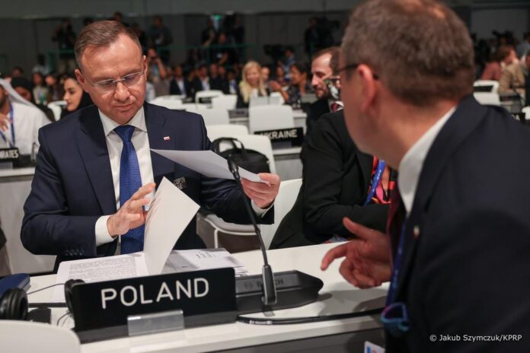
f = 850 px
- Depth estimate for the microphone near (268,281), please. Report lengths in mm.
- 1550 mm
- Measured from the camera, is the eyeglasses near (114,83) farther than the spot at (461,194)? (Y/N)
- Y
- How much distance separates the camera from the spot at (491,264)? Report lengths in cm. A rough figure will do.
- 120 cm
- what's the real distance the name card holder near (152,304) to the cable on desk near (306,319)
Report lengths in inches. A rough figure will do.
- 11 in
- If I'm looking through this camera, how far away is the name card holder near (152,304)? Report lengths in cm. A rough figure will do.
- 148 cm
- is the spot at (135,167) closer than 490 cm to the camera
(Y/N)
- Y
